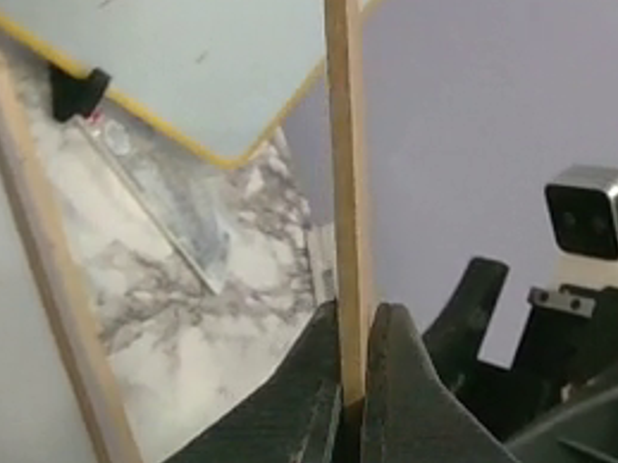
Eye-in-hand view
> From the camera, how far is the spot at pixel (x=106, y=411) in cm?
51.6 cm
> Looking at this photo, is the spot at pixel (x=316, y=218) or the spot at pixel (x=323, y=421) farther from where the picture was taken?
the spot at pixel (x=316, y=218)
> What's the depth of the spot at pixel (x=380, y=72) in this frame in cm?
87.1 cm
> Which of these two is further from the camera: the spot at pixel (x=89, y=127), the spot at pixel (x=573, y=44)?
the spot at pixel (x=573, y=44)
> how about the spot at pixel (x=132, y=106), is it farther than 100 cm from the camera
no
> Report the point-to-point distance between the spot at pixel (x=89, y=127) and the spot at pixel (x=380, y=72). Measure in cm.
34.4 cm
